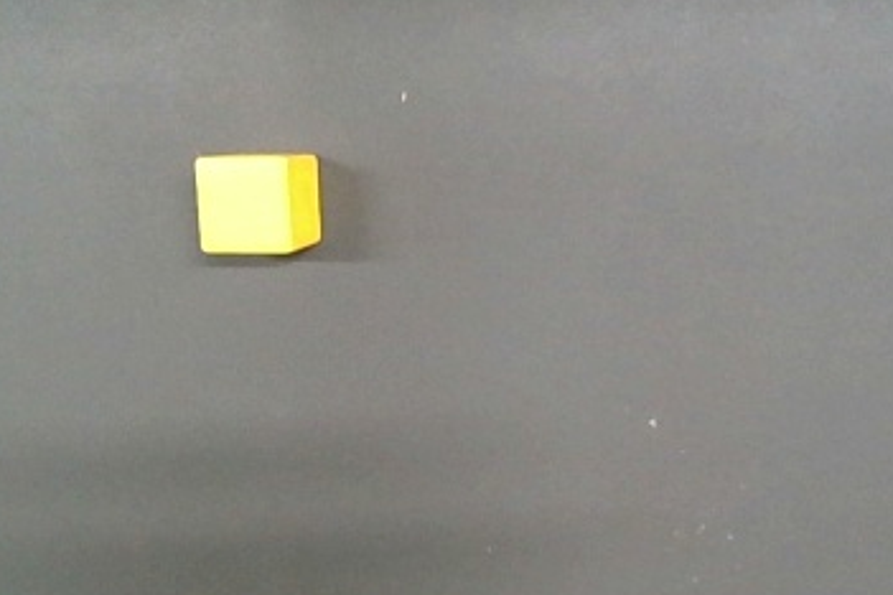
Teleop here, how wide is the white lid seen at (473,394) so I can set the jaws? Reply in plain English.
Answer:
I can't see the white lid here.
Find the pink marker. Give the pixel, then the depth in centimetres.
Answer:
I can't tell, because I don't see any pink marker.
